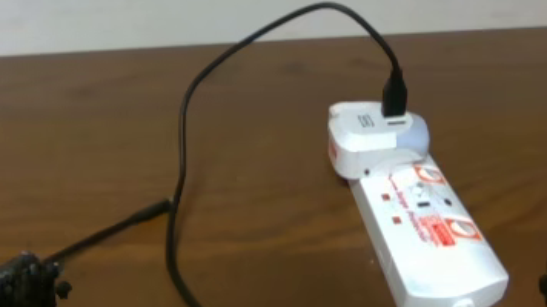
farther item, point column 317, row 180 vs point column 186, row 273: point column 317, row 180
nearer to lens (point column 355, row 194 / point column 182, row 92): point column 355, row 194
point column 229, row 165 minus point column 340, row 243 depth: 72 mm
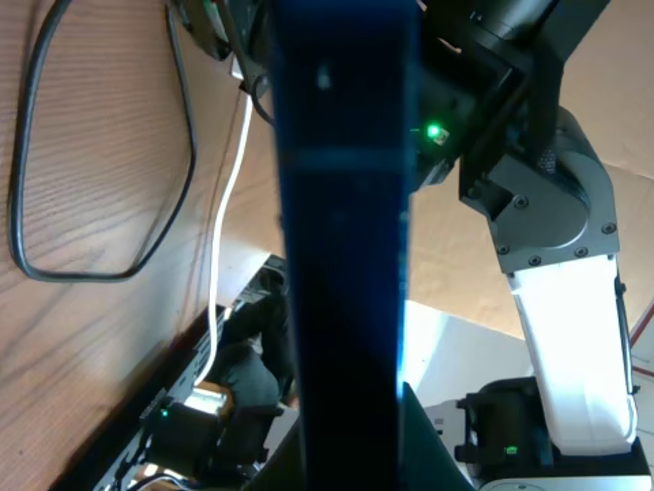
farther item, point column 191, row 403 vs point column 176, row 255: point column 191, row 403
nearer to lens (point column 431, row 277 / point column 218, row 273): point column 218, row 273
